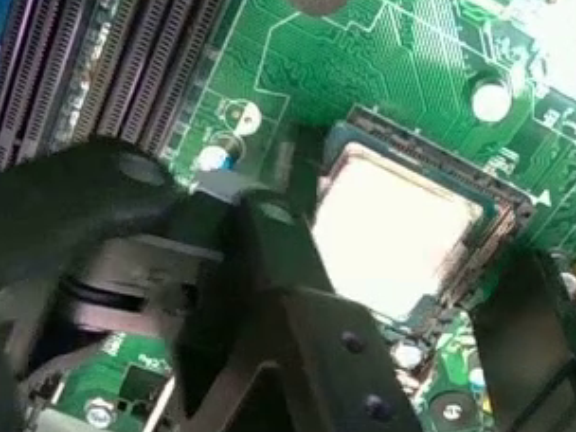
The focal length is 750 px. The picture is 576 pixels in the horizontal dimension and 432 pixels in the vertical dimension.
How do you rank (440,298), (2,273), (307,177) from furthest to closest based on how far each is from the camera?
1. (440,298)
2. (307,177)
3. (2,273)

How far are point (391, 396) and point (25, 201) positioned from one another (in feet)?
0.16

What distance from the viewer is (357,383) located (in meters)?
0.08

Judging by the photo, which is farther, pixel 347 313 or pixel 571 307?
pixel 571 307

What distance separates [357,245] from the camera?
150mm

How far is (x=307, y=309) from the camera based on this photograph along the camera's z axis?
89 millimetres

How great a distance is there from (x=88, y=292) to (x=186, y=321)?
14 millimetres

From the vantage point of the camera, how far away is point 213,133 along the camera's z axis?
0.497 ft

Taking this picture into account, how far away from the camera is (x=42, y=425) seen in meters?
0.21

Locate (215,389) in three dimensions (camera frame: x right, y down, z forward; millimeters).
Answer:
(-10, 23, 101)

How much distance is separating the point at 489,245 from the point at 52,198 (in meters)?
0.09

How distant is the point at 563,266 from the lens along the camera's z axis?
0.16 meters

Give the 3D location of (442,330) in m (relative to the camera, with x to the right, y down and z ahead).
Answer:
(0.035, 0.026, 0.168)

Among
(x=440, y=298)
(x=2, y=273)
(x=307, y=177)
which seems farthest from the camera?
(x=440, y=298)

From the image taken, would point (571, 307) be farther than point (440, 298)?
No

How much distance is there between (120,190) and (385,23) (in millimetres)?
61

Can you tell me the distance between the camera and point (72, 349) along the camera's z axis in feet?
0.36

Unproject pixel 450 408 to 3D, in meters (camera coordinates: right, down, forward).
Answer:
(0.040, 0.048, 0.181)

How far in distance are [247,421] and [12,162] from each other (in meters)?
0.09

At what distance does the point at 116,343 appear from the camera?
18.0 cm

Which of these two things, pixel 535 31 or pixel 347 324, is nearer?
pixel 347 324

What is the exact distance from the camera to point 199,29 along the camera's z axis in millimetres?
140

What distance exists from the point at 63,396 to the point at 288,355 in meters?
0.12
